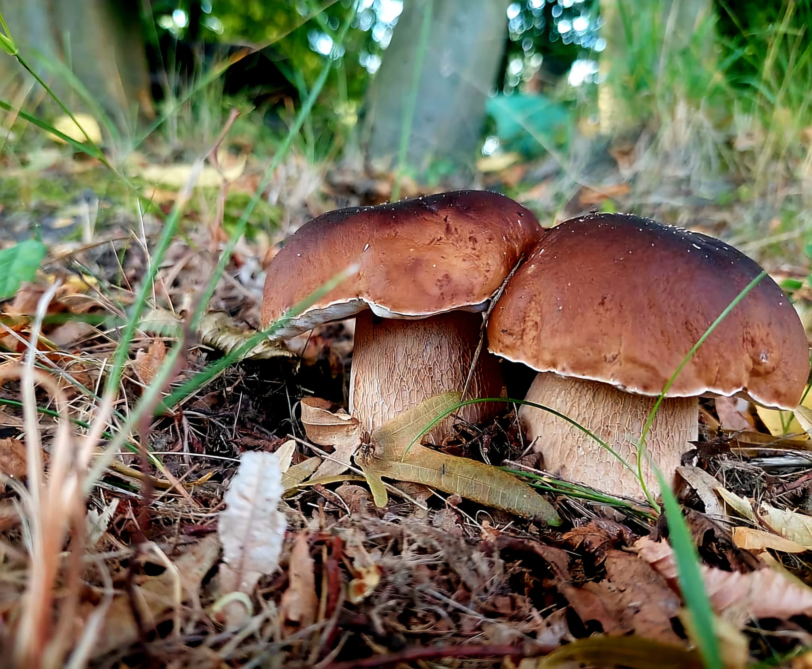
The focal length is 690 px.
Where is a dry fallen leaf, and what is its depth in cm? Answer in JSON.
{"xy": [251, 527], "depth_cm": 17.6}
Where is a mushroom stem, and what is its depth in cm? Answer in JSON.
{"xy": [610, 427], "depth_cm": 24.2}
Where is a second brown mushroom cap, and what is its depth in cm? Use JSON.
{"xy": [406, 293], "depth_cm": 22.5}
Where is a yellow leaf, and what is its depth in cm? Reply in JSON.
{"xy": [445, 466], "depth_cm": 22.9}
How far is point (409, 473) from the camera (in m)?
0.231
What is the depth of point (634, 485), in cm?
24.2
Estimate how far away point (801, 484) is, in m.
0.247
